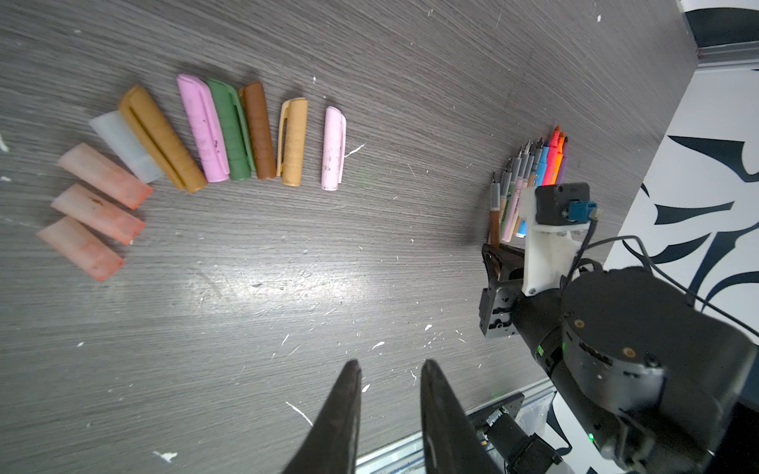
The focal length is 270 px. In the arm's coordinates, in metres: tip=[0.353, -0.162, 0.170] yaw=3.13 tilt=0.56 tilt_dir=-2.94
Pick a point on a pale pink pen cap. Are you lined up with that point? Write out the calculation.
Pale pink pen cap: pixel (333, 157)
Spot straight below the gripper: (289, 233)
Gap right in the image ≈ 0.038 m
Gap up in the image ≈ 0.056 m
Image right, in the arm's axes = (cos(yaw), sin(yaw)) = (cos(3.13), sin(3.13)) = (-1.000, 0.012)
Image up, in the arm's axes = (-sin(yaw), cos(yaw)) = (-0.012, -1.000)
Move = gap right × image right + gap up × image up = 0.038 × (-1.000, 0.012) + 0.056 × (-0.012, -1.000) = (-0.039, -0.056) m
Goal = tip + move = (0.353, -0.162) + (-0.039, -0.056) = (0.314, -0.218) m
Length of the move = √((-0.039)² + (-0.056)²) = 0.068 m
Lined up (within 0.02 m)? 0.068 ≥ 0.02, so no
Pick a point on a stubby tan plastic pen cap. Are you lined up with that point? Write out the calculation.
Stubby tan plastic pen cap: pixel (143, 115)
Spot straight below the gripper: (289, 233)
Gap right in the image ≈ -0.070 m
Gap up in the image ≈ 0.084 m
Image right, in the arm's axes = (cos(yaw), sin(yaw)) = (cos(3.13), sin(3.13)) = (-1.000, 0.012)
Image up, in the arm's axes = (-sin(yaw), cos(yaw)) = (-0.012, -1.000)
Move = gap right × image right + gap up × image up = -0.070 × (-1.000, 0.012) + 0.084 × (-0.012, -1.000) = (0.069, -0.085) m
Goal = tip + move = (0.353, -0.162) + (0.069, -0.085) = (0.422, -0.247) m
Length of the move = √(0.069² + (-0.085)²) = 0.109 m
Lined up (within 0.02 m)? 0.109 ≥ 0.02, so no
